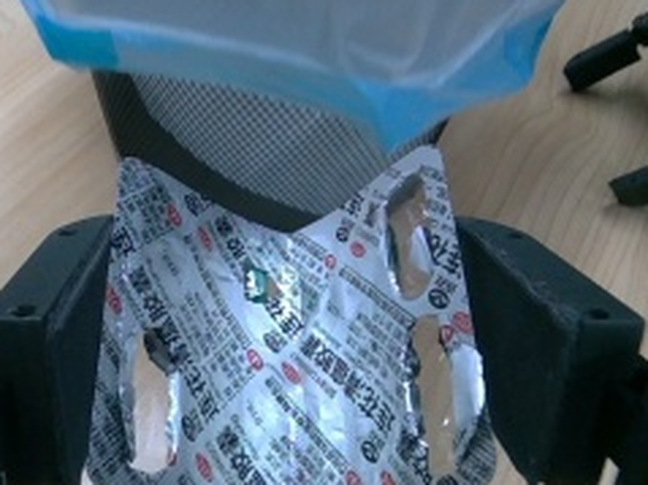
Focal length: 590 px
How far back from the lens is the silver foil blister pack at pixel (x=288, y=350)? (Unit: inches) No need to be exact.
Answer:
The camera is 4 inches from the silver foil blister pack at pixel (x=288, y=350).
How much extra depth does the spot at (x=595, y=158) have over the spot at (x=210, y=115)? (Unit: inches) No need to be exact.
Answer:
Approximately 4 inches.
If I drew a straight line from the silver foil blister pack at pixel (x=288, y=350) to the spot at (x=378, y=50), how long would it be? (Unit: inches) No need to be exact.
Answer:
I'd say 4 inches.
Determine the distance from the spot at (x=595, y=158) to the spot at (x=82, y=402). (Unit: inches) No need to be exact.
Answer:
It's about 14 inches.
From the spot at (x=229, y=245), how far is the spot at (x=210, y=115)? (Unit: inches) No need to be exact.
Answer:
My estimate is 7 inches.
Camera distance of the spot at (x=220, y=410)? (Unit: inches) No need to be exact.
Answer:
Depth: 4 inches.
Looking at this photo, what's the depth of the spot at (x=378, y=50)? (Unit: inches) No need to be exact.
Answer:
The spot at (x=378, y=50) sits about 6 inches away.
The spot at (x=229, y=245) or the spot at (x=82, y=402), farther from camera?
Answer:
The spot at (x=229, y=245) is the farther one.
